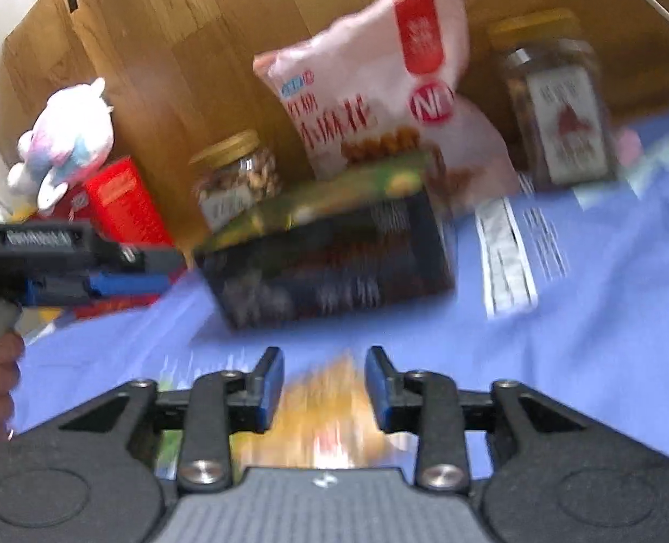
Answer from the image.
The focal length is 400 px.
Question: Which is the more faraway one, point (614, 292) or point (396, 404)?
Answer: point (614, 292)

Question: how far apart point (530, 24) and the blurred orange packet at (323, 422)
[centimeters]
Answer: 34.2

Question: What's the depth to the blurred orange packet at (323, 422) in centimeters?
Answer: 18.2

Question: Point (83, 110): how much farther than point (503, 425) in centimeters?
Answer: 35.5

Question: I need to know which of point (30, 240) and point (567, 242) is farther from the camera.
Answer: point (567, 242)

